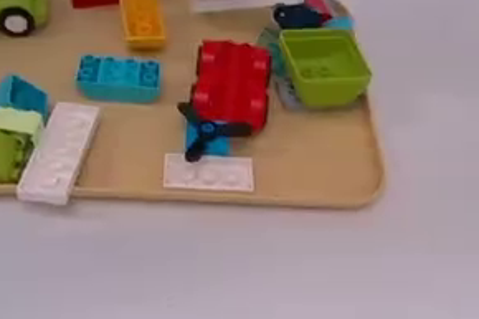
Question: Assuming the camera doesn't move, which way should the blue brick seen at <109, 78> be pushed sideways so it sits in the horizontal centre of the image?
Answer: Right.

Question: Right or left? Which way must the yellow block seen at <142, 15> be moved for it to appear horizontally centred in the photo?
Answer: Right.

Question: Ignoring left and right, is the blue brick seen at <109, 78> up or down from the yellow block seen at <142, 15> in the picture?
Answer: Down.

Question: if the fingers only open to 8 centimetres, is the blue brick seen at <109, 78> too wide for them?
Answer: No.

